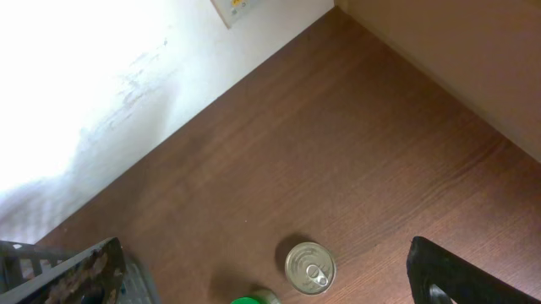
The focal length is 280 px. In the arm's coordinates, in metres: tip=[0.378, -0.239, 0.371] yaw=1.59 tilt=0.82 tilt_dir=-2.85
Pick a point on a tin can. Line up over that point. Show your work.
Tin can: at (310, 265)
Going straight down, the gripper lands at: (334, 253)
Gap right in the picture: about -0.034 m
Gap up in the picture: about -0.017 m
Picture right, in the arm's axes = (cos(yaw), sin(yaw)) = (cos(1.59), sin(1.59)) = (-0.019, 1.000)
Picture up, in the arm's axes = (-sin(yaw), cos(yaw)) = (-1.000, -0.019)
Move = gap right * picture right + gap up * picture up = -0.034 * (-0.019, 1.000) + (-0.017) * (-1.000, -0.019) = (0.018, -0.034) m
Target = tip + move = (0.378, -0.239) + (0.018, -0.034) = (0.396, -0.273) m
Length of the move = sqrt(0.018^2 + (-0.034)^2) = 0.038 m
Lined up before moving (within 0.02 m)? 0.038 >= 0.02, so no
